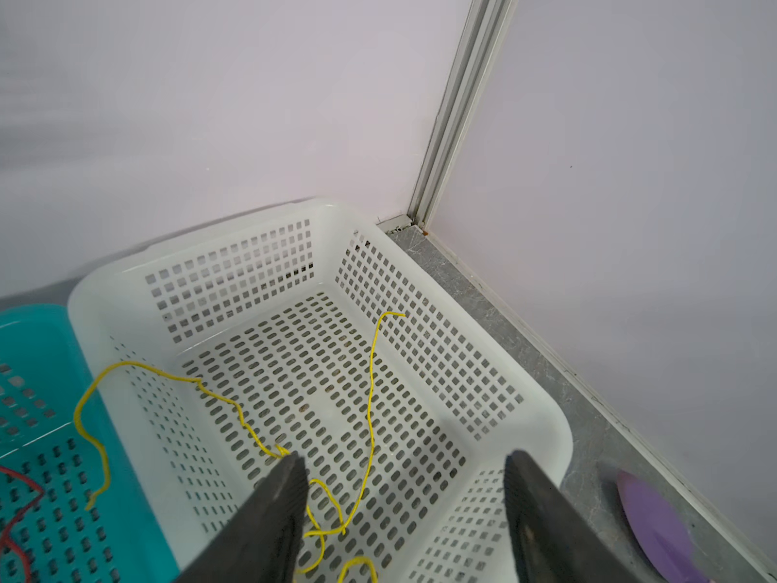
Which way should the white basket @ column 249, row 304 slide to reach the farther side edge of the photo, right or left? right
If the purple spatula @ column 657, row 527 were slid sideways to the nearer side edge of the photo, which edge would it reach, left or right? right
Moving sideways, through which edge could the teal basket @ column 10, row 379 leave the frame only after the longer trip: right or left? right
